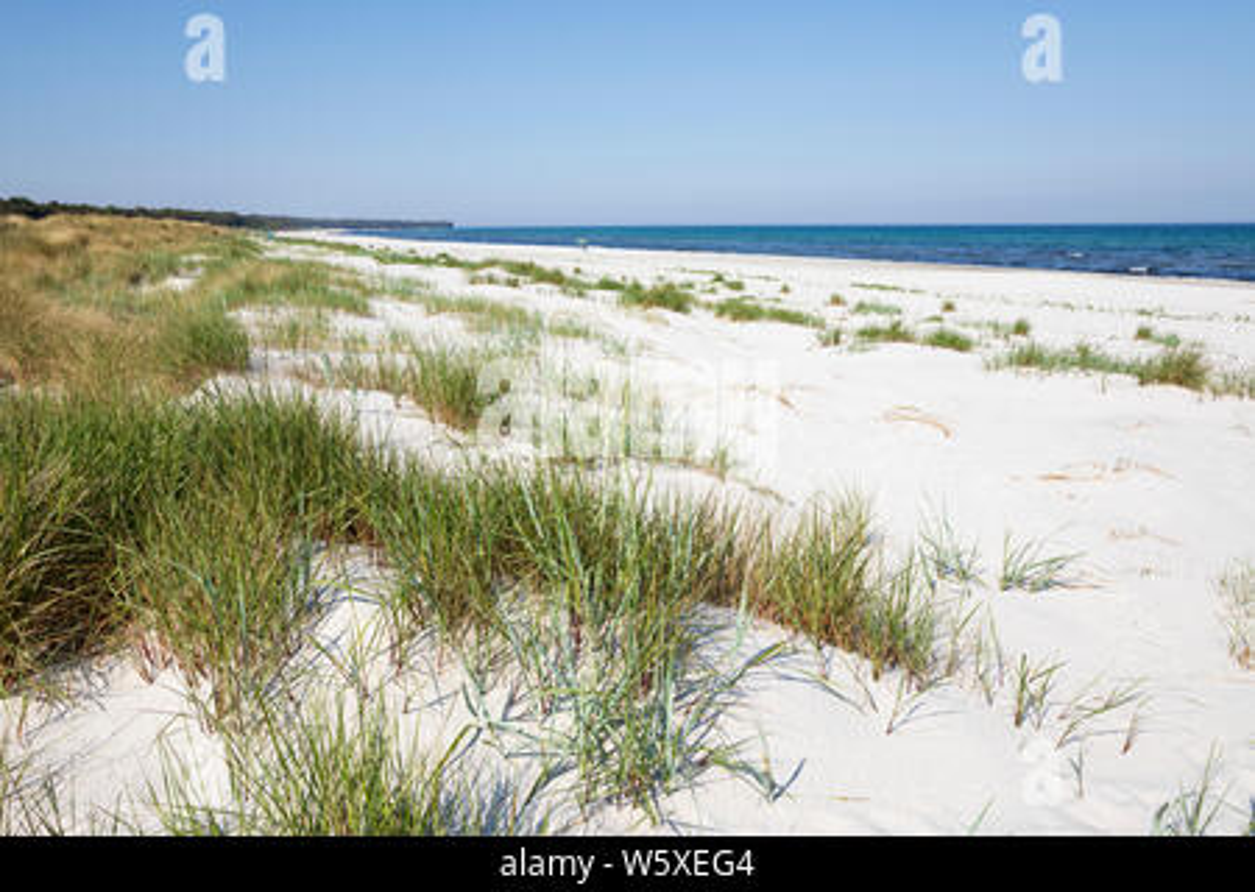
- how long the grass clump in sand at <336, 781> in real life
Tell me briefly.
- About 2.5ft.
